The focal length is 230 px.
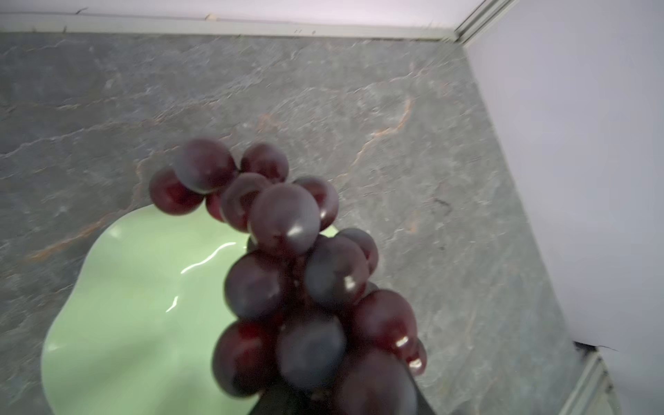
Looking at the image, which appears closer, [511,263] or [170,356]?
[170,356]

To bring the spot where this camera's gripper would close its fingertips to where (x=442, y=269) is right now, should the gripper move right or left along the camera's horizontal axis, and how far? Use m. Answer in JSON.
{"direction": "right", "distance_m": 0.170}

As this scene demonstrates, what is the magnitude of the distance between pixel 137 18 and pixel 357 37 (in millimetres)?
293

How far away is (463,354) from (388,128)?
34.6cm

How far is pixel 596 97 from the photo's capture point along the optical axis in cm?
40.6

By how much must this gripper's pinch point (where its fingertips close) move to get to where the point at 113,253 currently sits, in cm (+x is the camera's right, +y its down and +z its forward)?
(-16.0, -1.7, 7.6)

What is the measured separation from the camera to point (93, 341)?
0.536ft

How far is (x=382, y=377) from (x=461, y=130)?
48.8cm

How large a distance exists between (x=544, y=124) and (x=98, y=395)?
2.331 ft

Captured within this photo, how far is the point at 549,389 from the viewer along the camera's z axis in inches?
16.63

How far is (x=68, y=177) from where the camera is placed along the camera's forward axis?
0.210 m

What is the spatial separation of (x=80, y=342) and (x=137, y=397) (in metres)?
0.057

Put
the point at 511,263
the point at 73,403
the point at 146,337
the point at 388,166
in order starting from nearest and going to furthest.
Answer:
the point at 73,403
the point at 146,337
the point at 388,166
the point at 511,263

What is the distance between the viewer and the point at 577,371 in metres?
0.469

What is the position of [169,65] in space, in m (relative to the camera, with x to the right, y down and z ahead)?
(-0.185, -0.145, 0.261)

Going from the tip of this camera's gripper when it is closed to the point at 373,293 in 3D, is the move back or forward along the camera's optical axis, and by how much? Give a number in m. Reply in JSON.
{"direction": "back", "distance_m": 0.017}

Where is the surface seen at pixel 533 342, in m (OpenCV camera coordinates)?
(0.364, 0.238, 0.427)

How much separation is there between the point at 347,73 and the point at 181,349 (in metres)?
0.382

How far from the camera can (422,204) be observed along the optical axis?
377 mm

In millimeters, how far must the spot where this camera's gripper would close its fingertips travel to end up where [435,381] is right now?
327

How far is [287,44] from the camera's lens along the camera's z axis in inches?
12.94

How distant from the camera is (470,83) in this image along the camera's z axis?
49.4 cm

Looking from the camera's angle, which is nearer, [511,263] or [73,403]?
[73,403]

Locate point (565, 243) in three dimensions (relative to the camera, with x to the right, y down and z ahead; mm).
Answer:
(476, 76, 483)

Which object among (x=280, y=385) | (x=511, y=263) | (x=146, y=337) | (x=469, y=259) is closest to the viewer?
(x=280, y=385)

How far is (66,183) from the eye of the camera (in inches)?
8.21

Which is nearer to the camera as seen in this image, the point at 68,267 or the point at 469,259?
the point at 68,267
